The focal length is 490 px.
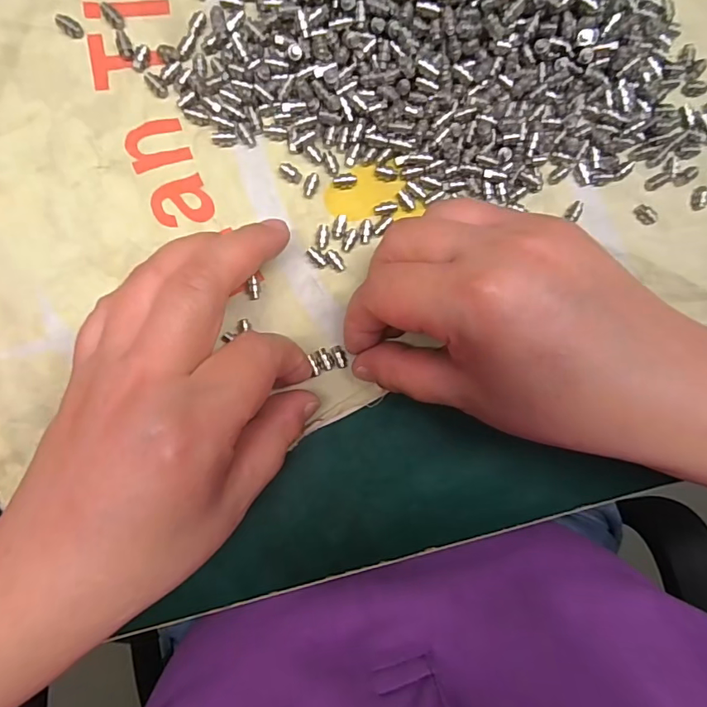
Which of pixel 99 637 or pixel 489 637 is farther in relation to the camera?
pixel 489 637

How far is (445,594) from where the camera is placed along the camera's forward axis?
219 millimetres

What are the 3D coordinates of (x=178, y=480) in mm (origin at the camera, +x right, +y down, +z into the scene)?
(-53, 38, 145)

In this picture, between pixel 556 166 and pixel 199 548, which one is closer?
pixel 199 548

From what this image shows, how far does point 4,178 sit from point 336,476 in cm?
18.9

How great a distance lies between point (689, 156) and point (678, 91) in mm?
30

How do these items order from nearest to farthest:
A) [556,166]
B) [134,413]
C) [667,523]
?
[134,413] < [556,166] < [667,523]

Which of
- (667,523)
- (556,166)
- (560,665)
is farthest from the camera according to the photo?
(667,523)

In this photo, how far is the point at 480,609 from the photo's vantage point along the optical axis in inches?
8.36

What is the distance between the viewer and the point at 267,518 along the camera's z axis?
0.219 m

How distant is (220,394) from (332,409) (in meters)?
0.073

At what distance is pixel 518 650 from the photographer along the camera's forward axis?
0.649 feet

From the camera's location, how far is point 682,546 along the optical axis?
40.5 cm

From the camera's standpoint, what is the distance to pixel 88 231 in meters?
0.203

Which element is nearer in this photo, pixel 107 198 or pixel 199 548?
pixel 199 548

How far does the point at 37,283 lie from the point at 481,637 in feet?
0.773

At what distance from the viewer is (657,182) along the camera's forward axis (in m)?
0.229

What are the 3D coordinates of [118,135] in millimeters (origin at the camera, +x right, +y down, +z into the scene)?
(-99, -92, 203)

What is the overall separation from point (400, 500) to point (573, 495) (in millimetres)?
81

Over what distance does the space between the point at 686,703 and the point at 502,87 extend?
0.842 ft

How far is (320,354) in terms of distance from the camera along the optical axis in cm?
21.4

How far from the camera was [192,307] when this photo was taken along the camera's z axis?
152 millimetres

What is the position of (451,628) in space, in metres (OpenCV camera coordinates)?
(0.041, 0.117, 0.208)
